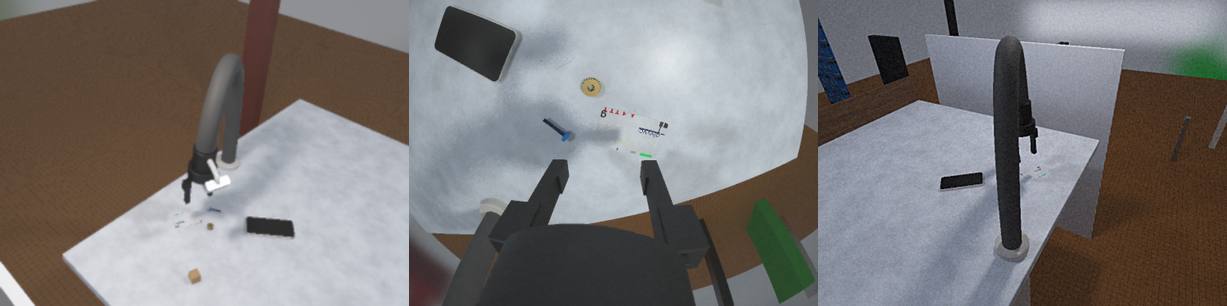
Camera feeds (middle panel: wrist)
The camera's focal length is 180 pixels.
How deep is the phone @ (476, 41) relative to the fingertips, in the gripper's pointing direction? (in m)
0.063m
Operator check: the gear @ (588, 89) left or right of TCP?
Left
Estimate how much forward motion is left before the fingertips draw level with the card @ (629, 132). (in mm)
84mm
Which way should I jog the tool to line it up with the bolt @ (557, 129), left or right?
Left
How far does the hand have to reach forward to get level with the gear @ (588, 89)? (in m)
0.072m
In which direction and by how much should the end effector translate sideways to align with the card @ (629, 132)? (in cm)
Right by 2.8cm
